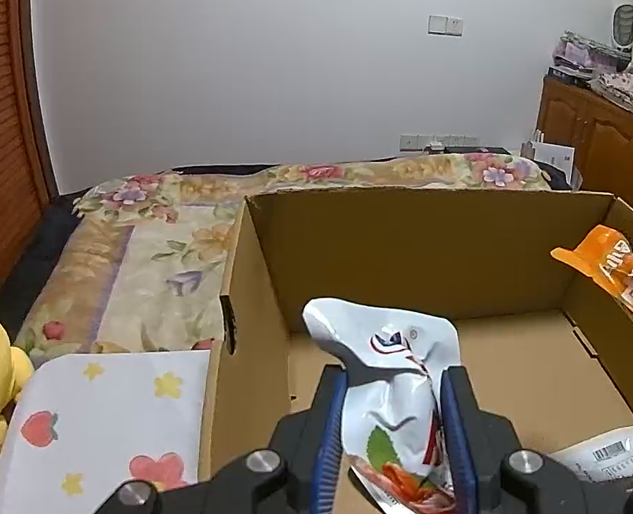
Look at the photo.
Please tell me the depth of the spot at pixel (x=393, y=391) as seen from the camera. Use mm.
I'd say 111 millimetres.
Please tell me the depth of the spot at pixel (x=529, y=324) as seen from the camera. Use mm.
I'd say 351 millimetres.
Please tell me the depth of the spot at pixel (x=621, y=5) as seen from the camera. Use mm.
I'd say 1578 millimetres.
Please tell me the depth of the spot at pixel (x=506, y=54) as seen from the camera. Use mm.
I'd say 1833 millimetres.
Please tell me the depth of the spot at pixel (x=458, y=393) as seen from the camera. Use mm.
I'd say 103 millimetres.
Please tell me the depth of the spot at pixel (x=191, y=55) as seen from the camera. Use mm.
I'd say 1731 millimetres.
